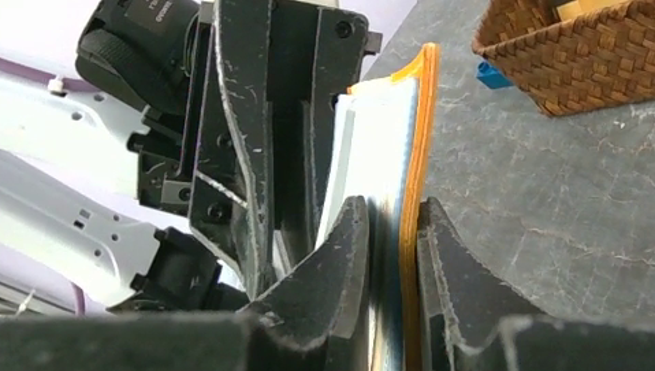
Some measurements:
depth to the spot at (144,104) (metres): 0.345
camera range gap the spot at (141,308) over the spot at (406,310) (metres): 0.410
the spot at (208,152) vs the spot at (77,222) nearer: spot at (208,152)
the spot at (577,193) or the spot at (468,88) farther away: spot at (468,88)
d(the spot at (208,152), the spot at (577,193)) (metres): 0.226
